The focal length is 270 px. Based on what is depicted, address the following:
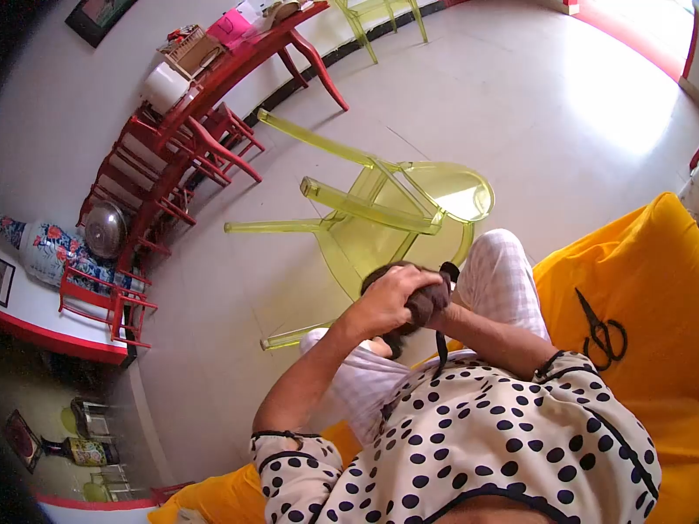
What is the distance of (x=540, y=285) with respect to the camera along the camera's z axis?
0.457m

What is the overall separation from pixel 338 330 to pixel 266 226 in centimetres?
92.3

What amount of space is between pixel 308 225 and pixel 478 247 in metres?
0.791

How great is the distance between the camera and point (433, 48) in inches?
60.40

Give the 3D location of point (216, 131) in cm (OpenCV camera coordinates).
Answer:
(-104.5, -98.7, 169.7)

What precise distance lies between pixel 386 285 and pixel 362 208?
0.282 m

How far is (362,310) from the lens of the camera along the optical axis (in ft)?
1.099

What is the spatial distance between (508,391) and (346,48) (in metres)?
2.850

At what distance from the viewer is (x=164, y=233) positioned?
1998mm

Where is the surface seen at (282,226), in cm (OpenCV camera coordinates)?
(-29.7, -15.7, 114.8)

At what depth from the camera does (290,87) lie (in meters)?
2.073

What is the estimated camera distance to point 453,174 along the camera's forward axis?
1052 millimetres

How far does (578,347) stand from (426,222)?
53.8cm

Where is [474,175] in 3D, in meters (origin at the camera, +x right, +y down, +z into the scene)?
(0.542, -0.385, 1.044)

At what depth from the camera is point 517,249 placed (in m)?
0.455

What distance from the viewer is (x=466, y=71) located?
128.9 cm

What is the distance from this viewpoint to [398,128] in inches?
55.44
